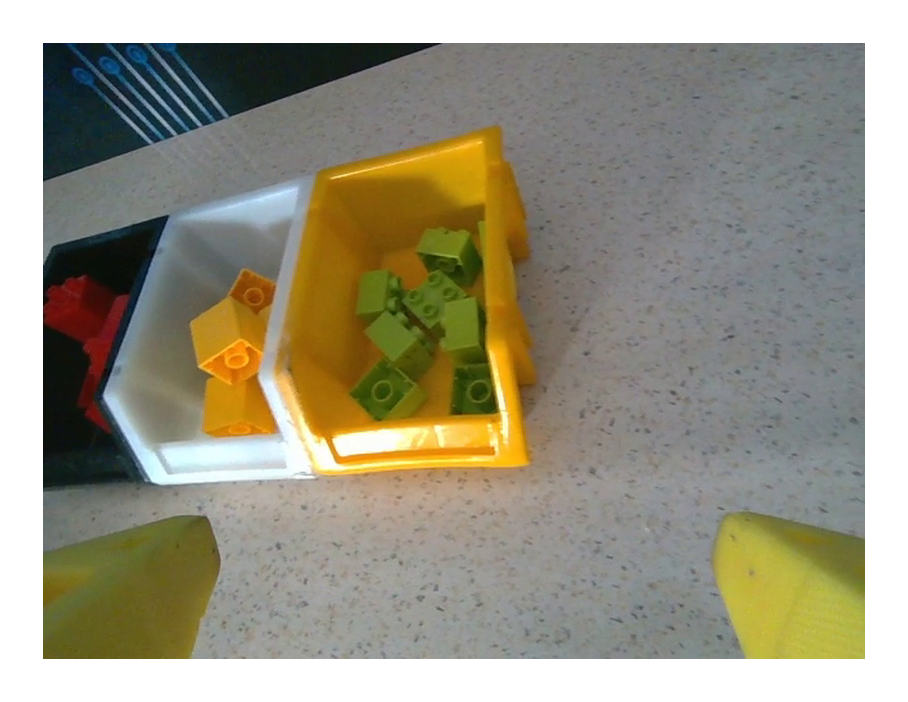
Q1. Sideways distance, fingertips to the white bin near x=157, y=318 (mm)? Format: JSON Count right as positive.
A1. {"right_mm": -194}

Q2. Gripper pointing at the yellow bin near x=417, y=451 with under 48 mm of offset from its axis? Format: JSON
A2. {"estimate": false}

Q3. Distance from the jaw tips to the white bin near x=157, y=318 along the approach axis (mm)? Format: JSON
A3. {"estimate_mm": 229}

